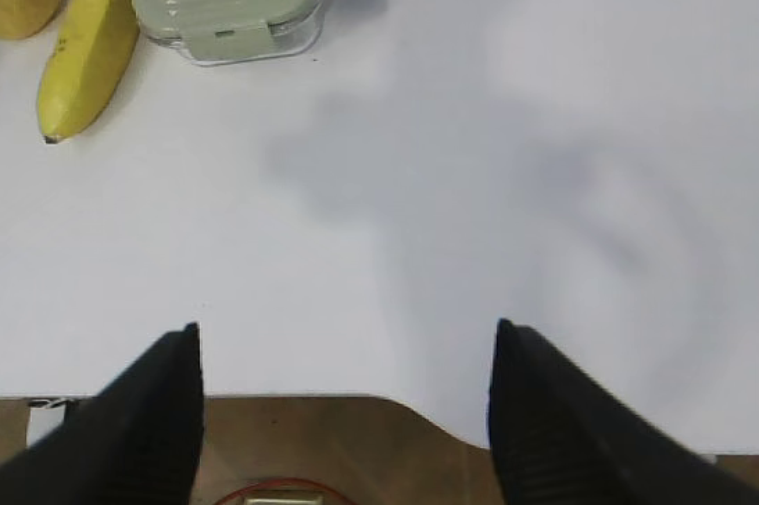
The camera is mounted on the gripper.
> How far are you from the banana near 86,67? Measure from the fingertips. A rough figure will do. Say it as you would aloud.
Three hundred twenty-five millimetres.
